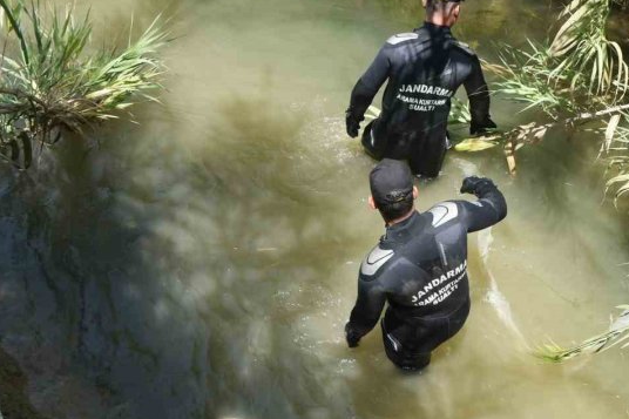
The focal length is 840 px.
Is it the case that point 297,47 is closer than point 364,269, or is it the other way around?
point 364,269

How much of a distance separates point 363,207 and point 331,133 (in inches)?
23.4

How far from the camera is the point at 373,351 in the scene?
4064 millimetres

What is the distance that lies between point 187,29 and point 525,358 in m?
3.14

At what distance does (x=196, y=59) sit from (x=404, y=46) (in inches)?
73.2

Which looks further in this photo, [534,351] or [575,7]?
[575,7]

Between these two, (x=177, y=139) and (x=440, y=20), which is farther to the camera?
(x=177, y=139)

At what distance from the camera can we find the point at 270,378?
4017 mm

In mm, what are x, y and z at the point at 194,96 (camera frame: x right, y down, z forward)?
(-737, -697, 5285)

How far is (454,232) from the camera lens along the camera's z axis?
11.1ft

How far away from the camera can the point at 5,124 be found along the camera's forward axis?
4.58m

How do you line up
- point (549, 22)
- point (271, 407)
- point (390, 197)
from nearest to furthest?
1. point (390, 197)
2. point (271, 407)
3. point (549, 22)

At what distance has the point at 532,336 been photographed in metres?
4.17

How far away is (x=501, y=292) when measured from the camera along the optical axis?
14.3 feet

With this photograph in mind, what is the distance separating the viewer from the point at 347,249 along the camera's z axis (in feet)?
14.9

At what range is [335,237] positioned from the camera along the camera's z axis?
15.1 ft

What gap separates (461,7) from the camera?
6064mm

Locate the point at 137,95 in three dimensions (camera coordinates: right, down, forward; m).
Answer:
(-1.05, -0.68, 5.14)

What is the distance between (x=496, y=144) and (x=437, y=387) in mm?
1577

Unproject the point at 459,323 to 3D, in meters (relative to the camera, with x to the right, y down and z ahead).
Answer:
(0.65, 0.51, 3.73)

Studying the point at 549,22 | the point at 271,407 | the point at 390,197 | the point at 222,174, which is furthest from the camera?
the point at 549,22

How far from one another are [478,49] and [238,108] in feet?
5.68

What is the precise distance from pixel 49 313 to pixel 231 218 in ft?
3.47
